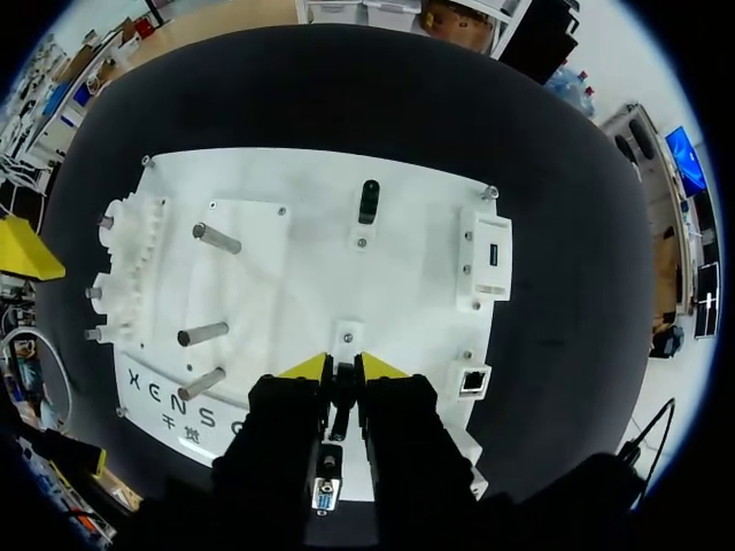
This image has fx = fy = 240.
Quick one: the spot at x=276, y=386 or the spot at x=191, y=253, which is farther out from the camera? Tell me briefly.

That's the spot at x=191, y=253.

What is the distance between the camera and the spot at x=246, y=168 in cm? Tell me briefly.

It's 14.5 cm away.

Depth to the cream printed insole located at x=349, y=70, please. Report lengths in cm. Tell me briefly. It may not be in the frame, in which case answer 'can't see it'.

can't see it

Do you see a USB block anywhere? Answer yes or no.

yes

